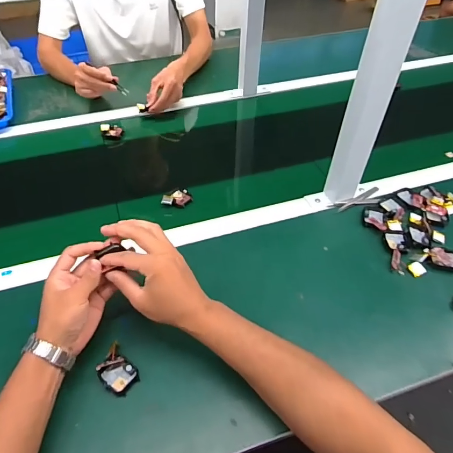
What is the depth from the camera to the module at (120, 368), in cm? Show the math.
Opposite edges: (111, 345), (138, 380)
Real span across the line of sight ≈ 5.5 cm
Span in the image = √((138 − 111)² + (380 − 345)²) = 44 px
Focal length ≈ 360 px
Depth = focal length × real span / span in the image = 360 × 5.5 / 44 = 45.0 cm
